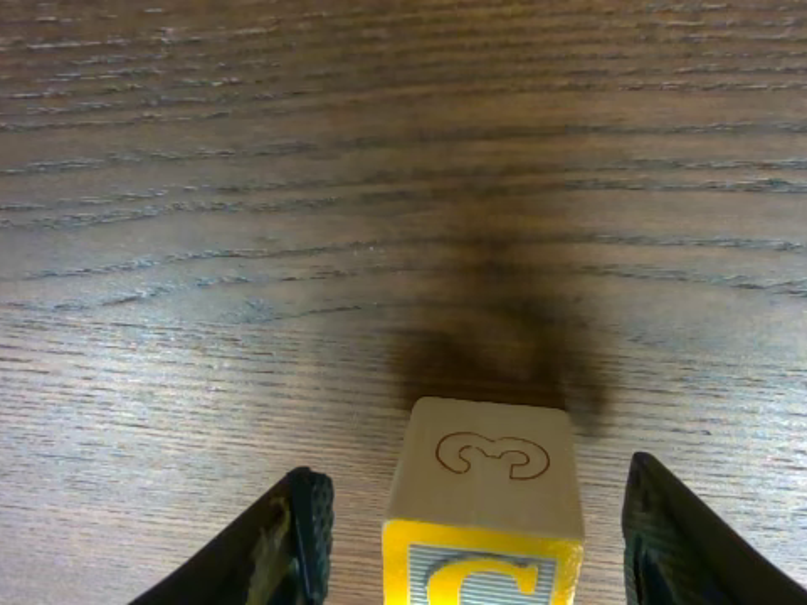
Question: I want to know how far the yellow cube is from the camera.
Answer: ~7.8cm

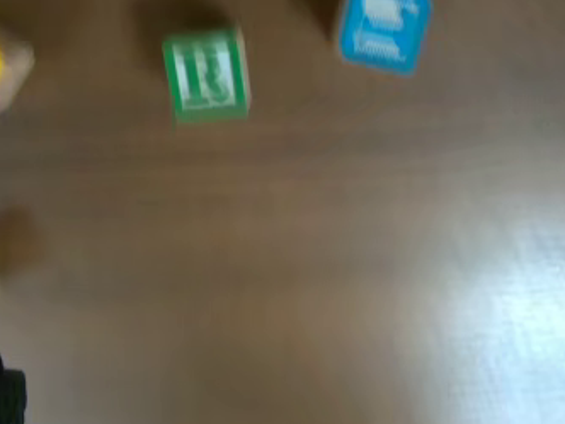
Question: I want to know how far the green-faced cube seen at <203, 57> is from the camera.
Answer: ~22.4cm

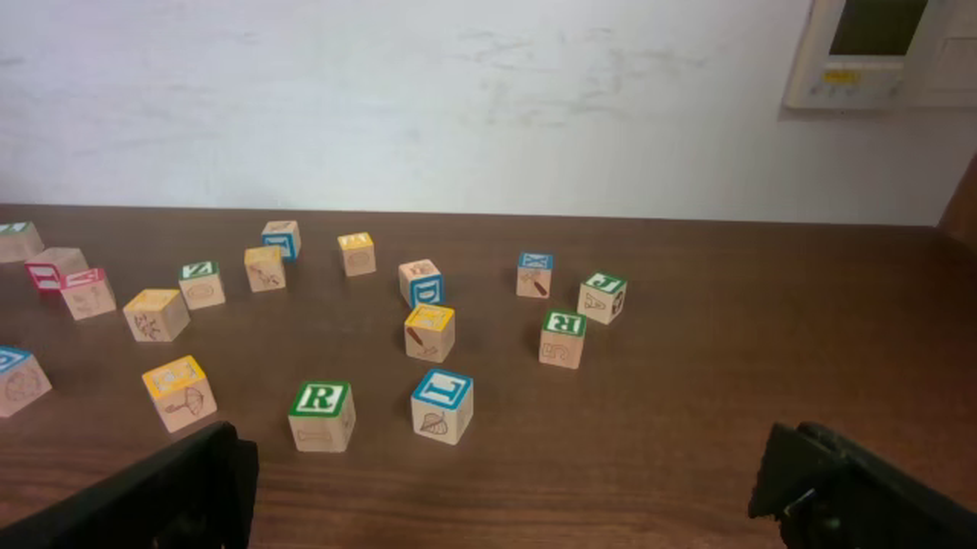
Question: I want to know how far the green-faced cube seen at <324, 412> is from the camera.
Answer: ~29.3cm

